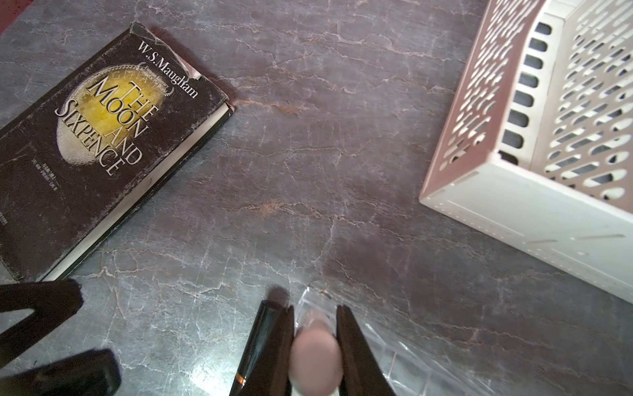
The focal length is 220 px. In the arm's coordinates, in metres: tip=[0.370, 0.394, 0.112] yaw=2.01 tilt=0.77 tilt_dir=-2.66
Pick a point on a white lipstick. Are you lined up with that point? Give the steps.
White lipstick: pixel (316, 356)
Spot straight below the gripper: (313, 320)
Error right in the image ≈ 0.003 m
Error up in the image ≈ -0.006 m
Image right, in the arm's axes = (cos(yaw), sin(yaw)) = (cos(2.01), sin(2.01)) = (-0.425, 0.905)
Image up, in the arm's axes = (-sin(yaw), cos(yaw)) = (-0.905, -0.425)
Move = error right * image right + error up * image up = 0.003 * (-0.425, 0.905) + (-0.006) * (-0.905, -0.425) = (0.004, 0.005) m
Goal = tip + move = (0.370, 0.394) + (0.004, 0.005) = (0.374, 0.399) m
Length of the move = sqrt(0.004^2 + 0.005^2) = 0.006 m
Lined up (within 0.02 m)? 0.006 < 0.02, so yes
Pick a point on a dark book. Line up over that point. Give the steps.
Dark book: pixel (102, 144)
Spot straight below the gripper: (313, 320)
Error right in the image ≈ -0.198 m
Error up in the image ≈ 0.120 m
Image right, in the arm's axes = (cos(yaw), sin(yaw)) = (cos(2.01), sin(2.01)) = (-0.425, 0.905)
Image up, in the arm's axes = (-sin(yaw), cos(yaw)) = (-0.905, -0.425)
Move = error right * image right + error up * image up = -0.198 * (-0.425, 0.905) + 0.120 * (-0.905, -0.425) = (-0.024, -0.230) m
Goal = tip + move = (0.370, 0.394) + (-0.024, -0.230) = (0.346, 0.164) m
Length of the move = sqrt((-0.024)^2 + (-0.230)^2) = 0.231 m
Lined up before the move (within 0.02 m)? 0.231 >= 0.02, so no
